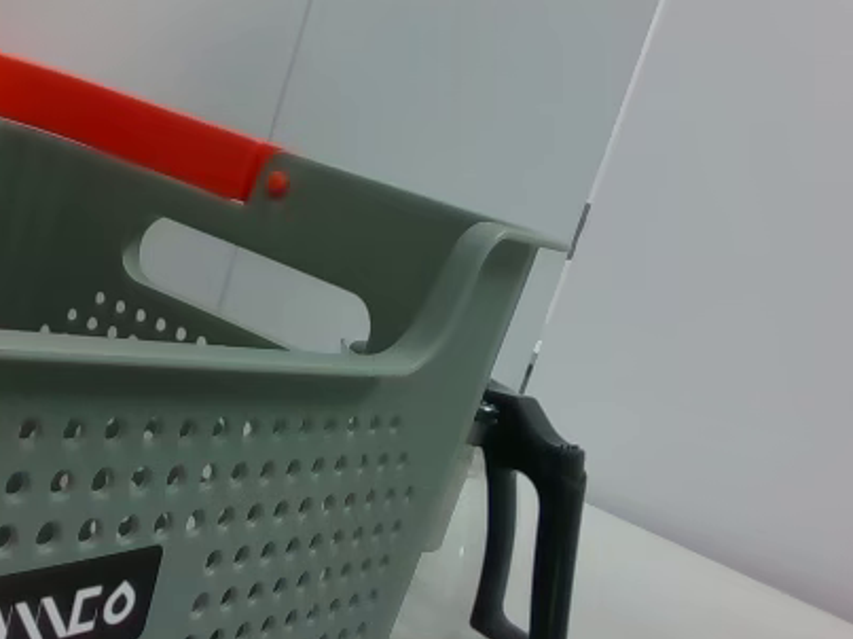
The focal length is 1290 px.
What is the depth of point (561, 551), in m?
0.531
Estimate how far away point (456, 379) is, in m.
0.340
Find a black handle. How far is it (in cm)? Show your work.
Position in the image: (519, 443)
Edges: (486, 524), (577, 525)
Size in pixels = sqrt((577 - 486)**2 + (525 - 524)**2) = 91 px
Physical size ~ 4.0 cm
Distance = focal length * physical size / size in pixels = 1290 * 4.0 / 91 = 56.7 cm
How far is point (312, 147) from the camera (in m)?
0.672
